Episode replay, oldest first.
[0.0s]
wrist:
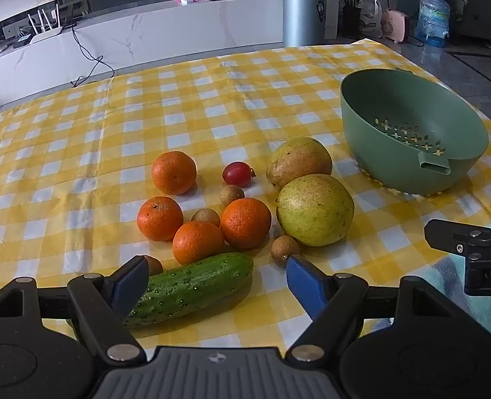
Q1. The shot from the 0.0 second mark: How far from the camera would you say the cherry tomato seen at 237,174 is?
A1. About 334 mm.

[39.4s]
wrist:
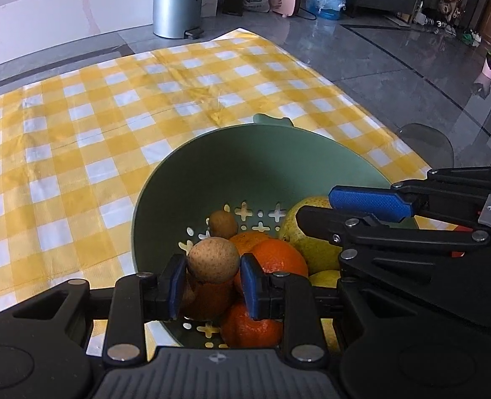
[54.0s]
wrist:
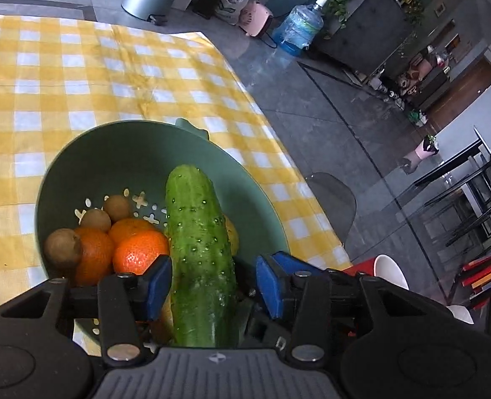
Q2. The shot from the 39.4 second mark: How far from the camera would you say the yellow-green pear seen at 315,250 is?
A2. About 215 mm.

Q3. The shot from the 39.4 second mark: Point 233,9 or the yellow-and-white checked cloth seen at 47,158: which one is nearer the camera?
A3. The yellow-and-white checked cloth seen at 47,158.

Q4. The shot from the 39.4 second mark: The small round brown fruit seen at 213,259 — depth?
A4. About 144 mm.

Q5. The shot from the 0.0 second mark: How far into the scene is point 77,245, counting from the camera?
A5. About 288 mm.

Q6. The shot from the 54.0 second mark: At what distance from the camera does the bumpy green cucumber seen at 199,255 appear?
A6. About 166 mm.

